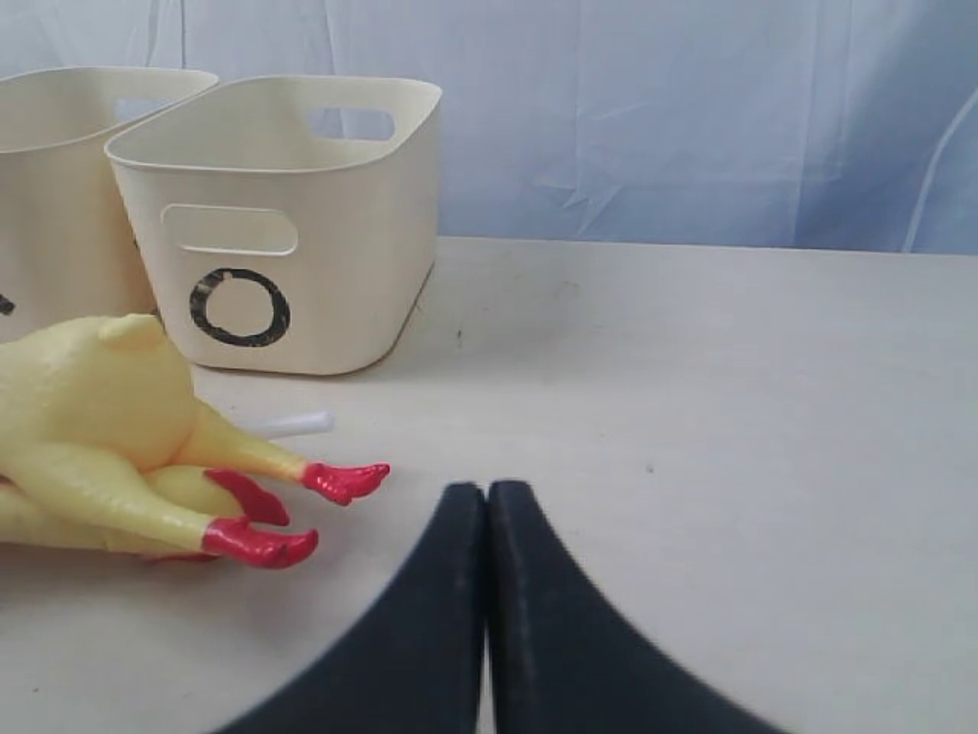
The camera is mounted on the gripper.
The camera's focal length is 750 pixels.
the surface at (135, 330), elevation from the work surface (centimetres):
12
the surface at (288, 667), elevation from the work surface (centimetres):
0
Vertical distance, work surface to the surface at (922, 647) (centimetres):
0
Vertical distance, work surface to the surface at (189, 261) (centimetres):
9
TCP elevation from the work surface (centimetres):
19
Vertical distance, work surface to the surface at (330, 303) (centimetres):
6
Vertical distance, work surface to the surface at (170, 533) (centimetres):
6
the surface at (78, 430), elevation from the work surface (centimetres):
9
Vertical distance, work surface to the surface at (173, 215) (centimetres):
11
